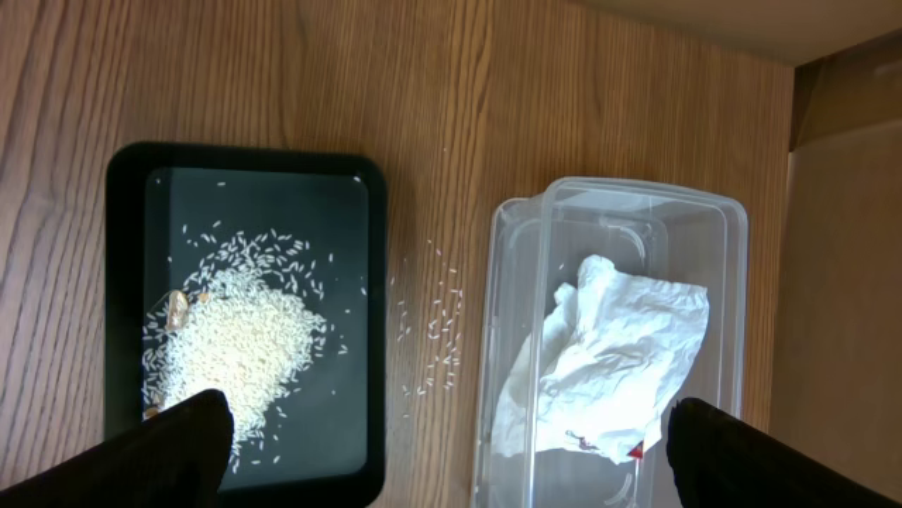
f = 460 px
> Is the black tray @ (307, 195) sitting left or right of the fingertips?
left
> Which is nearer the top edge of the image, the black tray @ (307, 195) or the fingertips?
the black tray @ (307, 195)
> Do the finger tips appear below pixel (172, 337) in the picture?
yes
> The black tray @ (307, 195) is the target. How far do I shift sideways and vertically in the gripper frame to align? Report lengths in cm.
left by 11.8, then down by 4.8
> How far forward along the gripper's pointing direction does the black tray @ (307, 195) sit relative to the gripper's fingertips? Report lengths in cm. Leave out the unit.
28.6
